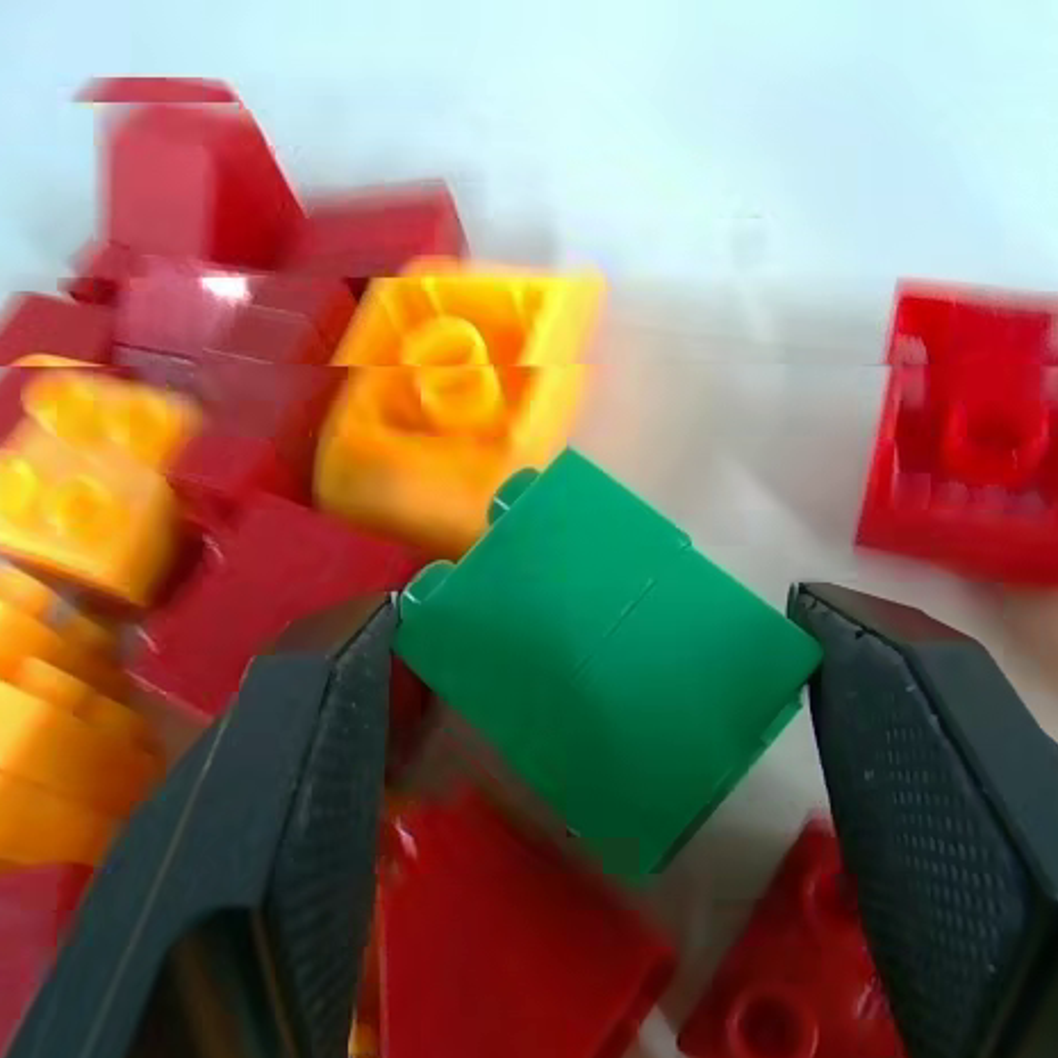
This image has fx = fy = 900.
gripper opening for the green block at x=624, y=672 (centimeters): 3.9
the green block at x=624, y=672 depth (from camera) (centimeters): 9.7
